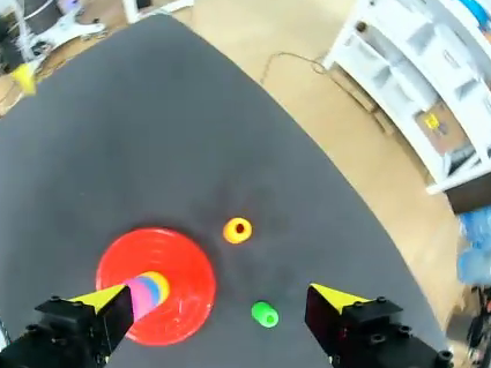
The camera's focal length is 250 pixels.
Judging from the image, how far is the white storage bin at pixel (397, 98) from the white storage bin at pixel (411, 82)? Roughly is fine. 141 mm.
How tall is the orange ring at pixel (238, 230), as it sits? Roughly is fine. 52 mm.
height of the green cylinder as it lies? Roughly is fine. 53 mm.
